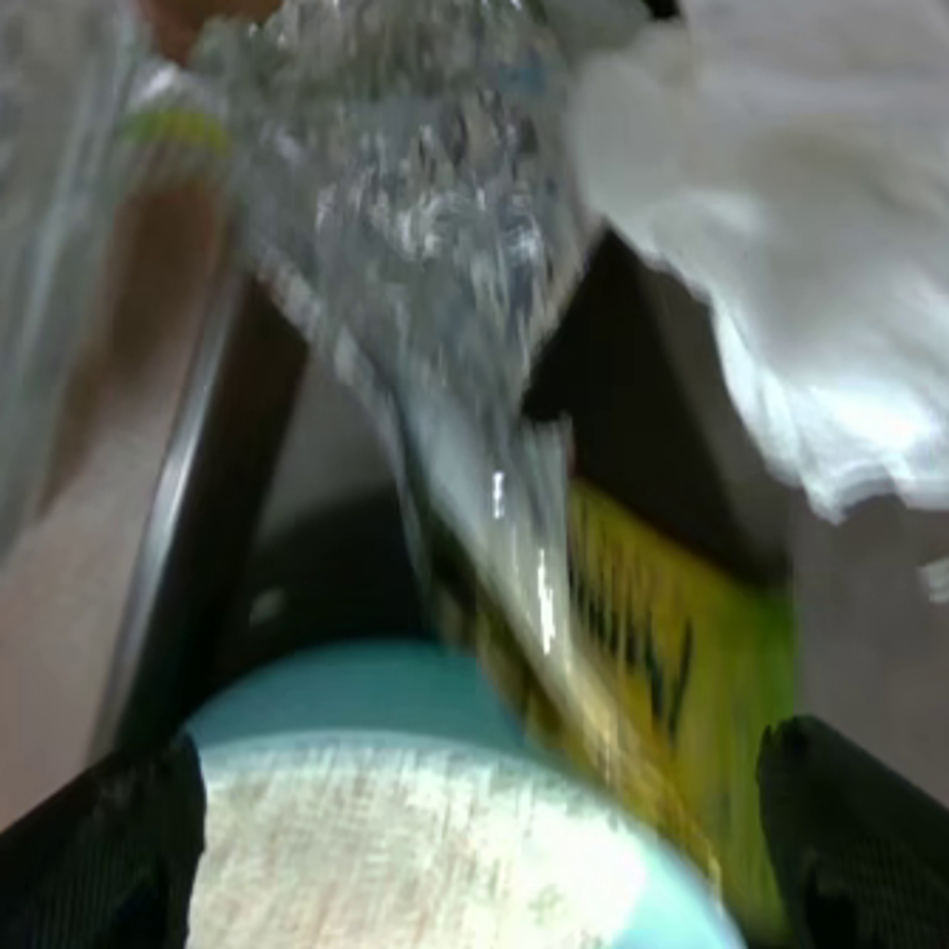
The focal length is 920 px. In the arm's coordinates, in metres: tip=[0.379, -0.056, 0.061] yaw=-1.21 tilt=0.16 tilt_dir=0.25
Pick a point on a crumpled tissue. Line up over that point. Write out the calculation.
Crumpled tissue: pixel (848, 162)
Spot straight below the gripper: (471, 525)
Gap right in the image: about 0.051 m
Gap up in the image: about 0.061 m
Image right, in the arm's axes = (cos(yaw), sin(yaw)) = (cos(-1.21), sin(-1.21)) = (0.353, -0.936)
Image up, in the arm's axes = (-sin(yaw), cos(yaw)) = (0.936, 0.353)
Move = gap right * image right + gap up * image up = 0.051 * (0.353, -0.936) + 0.061 * (0.936, 0.353) = (0.075, -0.026) m
Goal = tip + move = (0.379, -0.056) + (0.075, -0.026) = (0.454, -0.082) m
Length of the move = sqrt(0.075^2 + (-0.026)^2) = 0.079 m
Lined up already (within 0.02 m)? 0.079 >= 0.02, so no
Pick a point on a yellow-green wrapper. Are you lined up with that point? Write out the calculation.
Yellow-green wrapper: pixel (633, 652)
Spot straight below the gripper: (471, 525)
Gap right in the image: about 0.022 m
Gap up in the image: about -0.004 m
Image right, in the arm's axes = (cos(yaw), sin(yaw)) = (cos(-1.21), sin(-1.21)) = (0.353, -0.936)
Image up, in the arm's axes = (-sin(yaw), cos(yaw)) = (0.936, 0.353)
Move = gap right * image right + gap up * image up = 0.022 * (0.353, -0.936) + (-0.004) * (0.936, 0.353) = (0.004, -0.022) m
Goal = tip + move = (0.379, -0.056) + (0.004, -0.022) = (0.383, -0.078) m
Length of the move = sqrt(0.004^2 + (-0.022)^2) = 0.022 m
Lined up (within 0.02 m)? 0.022 >= 0.02, so no
